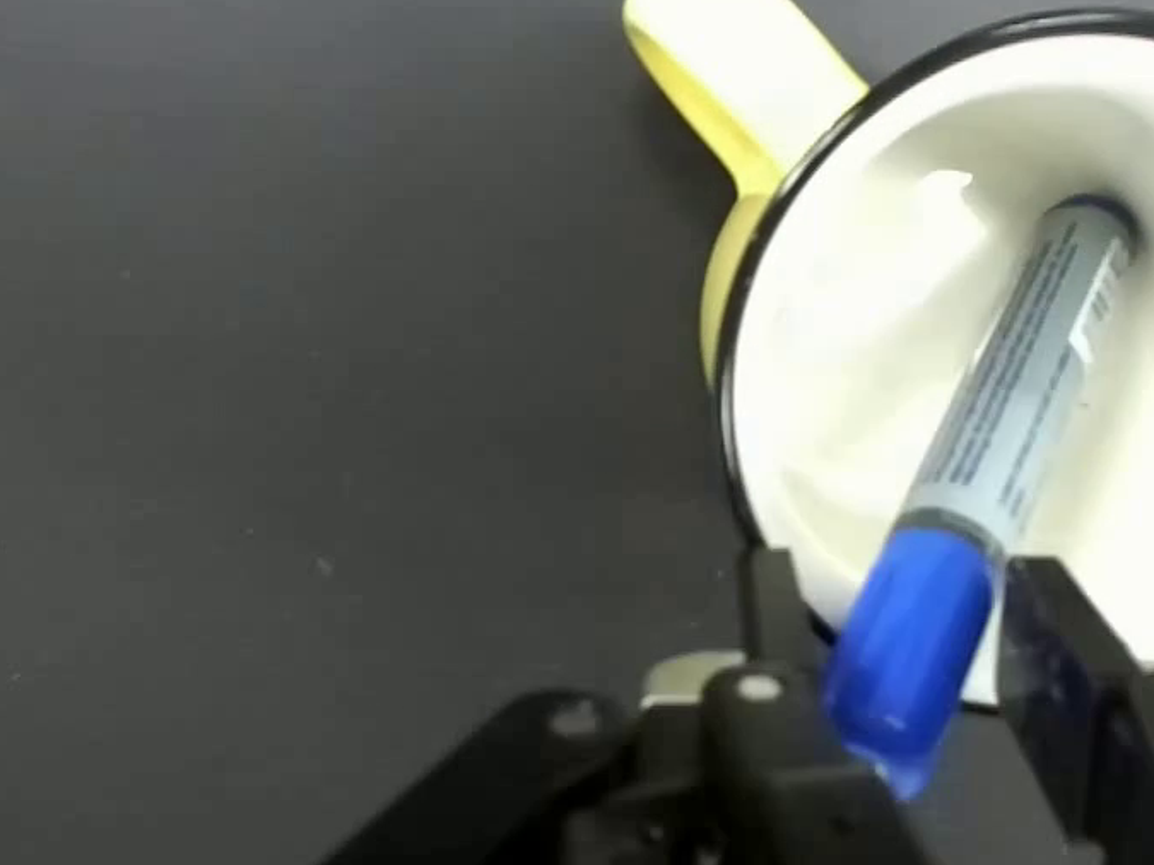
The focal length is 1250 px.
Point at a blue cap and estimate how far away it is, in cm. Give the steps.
Location: (908, 641)
Edges: (843, 629), (963, 679)
Span in the image = √((963 - 843)² + (679 - 629)²) = 130 px
Real span ≈ 1.7 cm
Depth = focal length × real span / span in the image = 1250 × 1.7 / 130 = 16.3 cm
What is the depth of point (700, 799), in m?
0.119
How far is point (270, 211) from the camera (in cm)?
24.1
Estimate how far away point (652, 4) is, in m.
0.176
